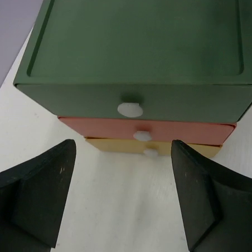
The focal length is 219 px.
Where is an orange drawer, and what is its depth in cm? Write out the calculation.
Pixel: (185, 131)
Edges: (71, 127), (229, 135)
Size in the image = sqrt((229 - 71)^2 + (135 - 127)^2) = 158 px
True size ≈ 17.3 cm
Depth = focal length * true size / size in the image = 219 * 17.3 / 158 = 24.0 cm
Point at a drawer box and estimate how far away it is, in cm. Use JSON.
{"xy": [140, 34], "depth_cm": 16.8}
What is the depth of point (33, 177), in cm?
8.7
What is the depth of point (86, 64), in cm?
16.7
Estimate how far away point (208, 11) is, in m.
0.163
